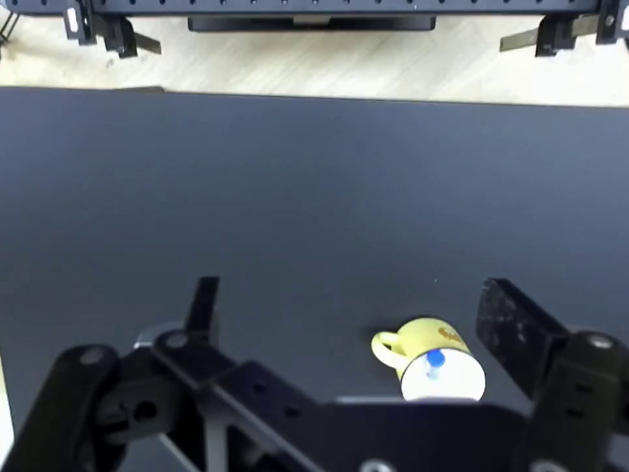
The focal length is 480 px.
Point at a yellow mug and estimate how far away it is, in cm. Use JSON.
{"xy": [425, 351], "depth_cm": 52.4}
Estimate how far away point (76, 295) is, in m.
0.64
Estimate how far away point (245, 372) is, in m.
0.10
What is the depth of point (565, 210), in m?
0.56
